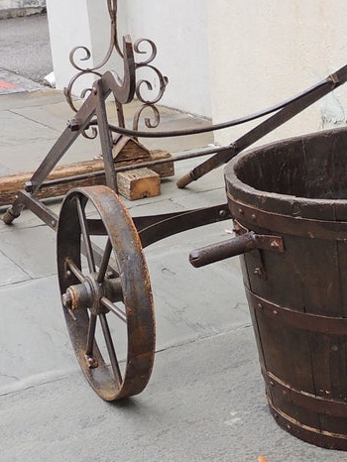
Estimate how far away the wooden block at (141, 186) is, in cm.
527.7
